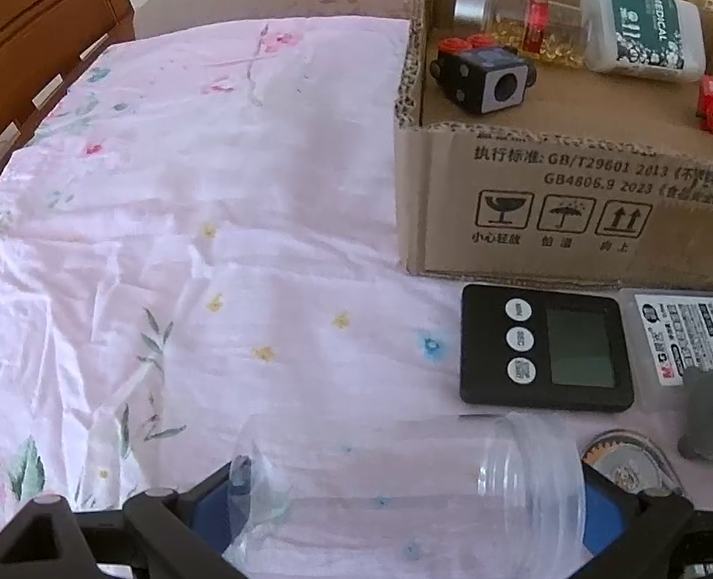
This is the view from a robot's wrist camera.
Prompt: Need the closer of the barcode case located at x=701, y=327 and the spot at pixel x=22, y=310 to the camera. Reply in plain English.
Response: The barcode case located at x=701, y=327, I think.

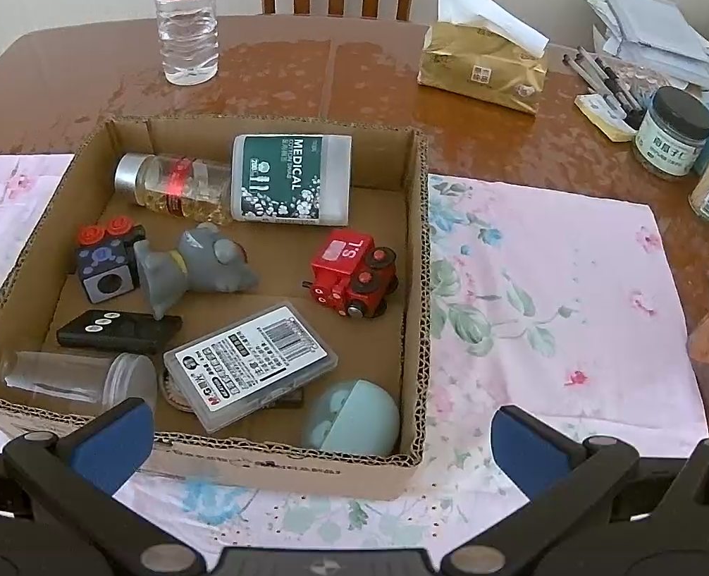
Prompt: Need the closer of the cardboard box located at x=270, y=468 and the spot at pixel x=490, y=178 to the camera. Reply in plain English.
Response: The cardboard box located at x=270, y=468, I think.

